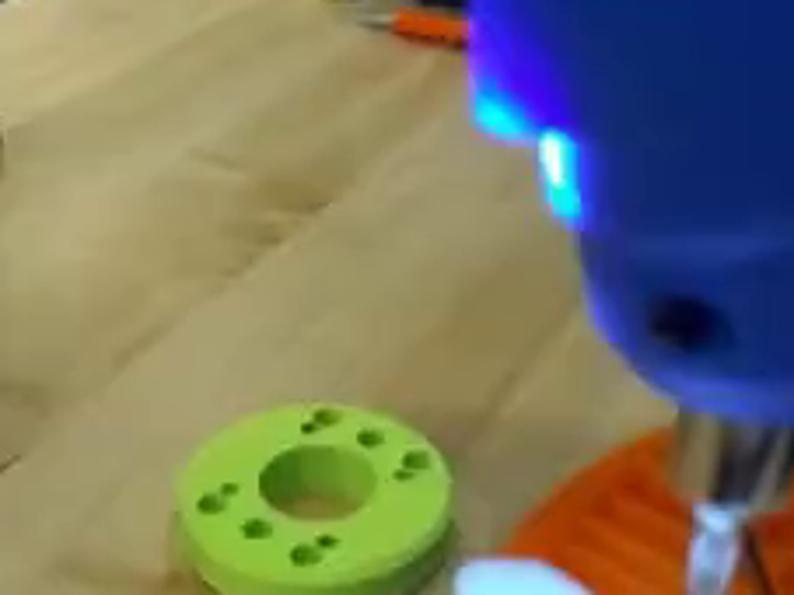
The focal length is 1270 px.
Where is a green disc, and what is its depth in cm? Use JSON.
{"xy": [316, 484], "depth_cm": 43.0}
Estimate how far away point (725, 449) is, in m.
0.113
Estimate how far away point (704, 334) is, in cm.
9.8
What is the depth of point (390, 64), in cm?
75.9
